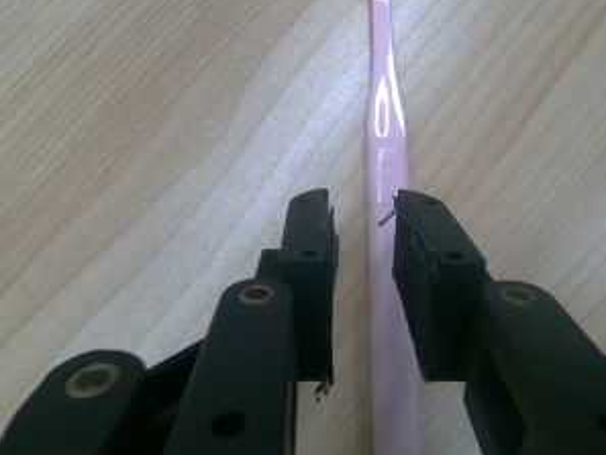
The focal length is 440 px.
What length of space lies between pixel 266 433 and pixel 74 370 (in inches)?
1.20

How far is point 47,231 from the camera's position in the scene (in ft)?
0.459

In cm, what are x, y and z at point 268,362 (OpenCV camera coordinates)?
(-0.5, 1.8, 6.1)

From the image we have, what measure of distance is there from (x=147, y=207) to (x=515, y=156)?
113 mm

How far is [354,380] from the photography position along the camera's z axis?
0.129m

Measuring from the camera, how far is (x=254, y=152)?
138 millimetres

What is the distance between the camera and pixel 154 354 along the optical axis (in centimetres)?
13.4

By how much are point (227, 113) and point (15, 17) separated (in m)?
0.074

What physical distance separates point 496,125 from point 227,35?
88 mm

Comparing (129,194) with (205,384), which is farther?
(129,194)

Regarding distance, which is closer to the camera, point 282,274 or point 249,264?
point 282,274

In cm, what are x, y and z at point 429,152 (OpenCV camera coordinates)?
(3.9, -2.3, 13.4)

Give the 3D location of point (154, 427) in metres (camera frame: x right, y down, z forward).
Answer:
(-0.021, 0.028, 0.064)

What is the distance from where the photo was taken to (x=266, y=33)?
14.1 cm

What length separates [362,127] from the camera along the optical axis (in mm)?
136

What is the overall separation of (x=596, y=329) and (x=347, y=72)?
109mm

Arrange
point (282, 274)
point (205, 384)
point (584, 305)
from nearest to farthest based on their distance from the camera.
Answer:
point (205, 384) < point (282, 274) < point (584, 305)

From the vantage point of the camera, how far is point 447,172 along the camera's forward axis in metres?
0.133

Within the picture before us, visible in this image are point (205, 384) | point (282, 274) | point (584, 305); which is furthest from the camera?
point (584, 305)

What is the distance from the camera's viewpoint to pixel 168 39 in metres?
0.143

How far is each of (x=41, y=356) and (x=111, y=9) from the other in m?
0.109

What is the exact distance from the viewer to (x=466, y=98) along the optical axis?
13.4 centimetres
